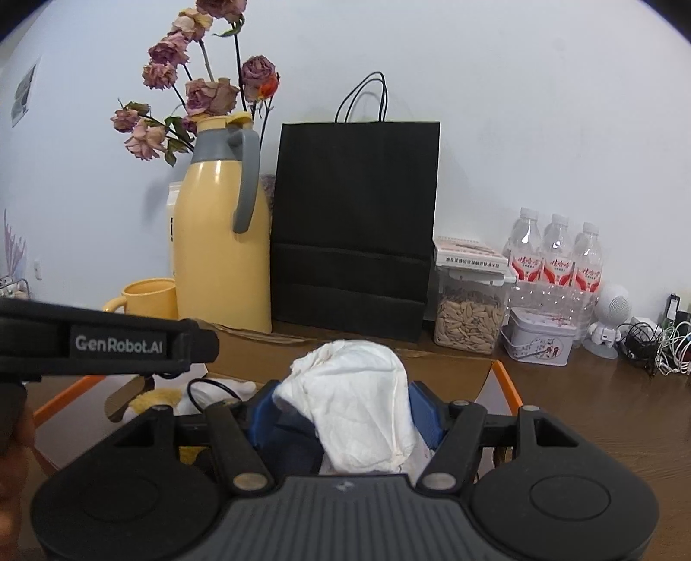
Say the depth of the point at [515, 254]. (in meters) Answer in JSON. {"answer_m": 0.47}
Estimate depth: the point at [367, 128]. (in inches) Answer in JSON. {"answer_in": 16}
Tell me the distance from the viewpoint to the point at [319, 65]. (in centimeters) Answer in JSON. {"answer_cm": 48}
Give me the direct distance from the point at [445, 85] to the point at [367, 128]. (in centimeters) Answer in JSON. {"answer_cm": 20}
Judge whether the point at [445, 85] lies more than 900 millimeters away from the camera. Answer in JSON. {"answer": false}
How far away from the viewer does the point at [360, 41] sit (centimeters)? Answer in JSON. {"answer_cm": 45}
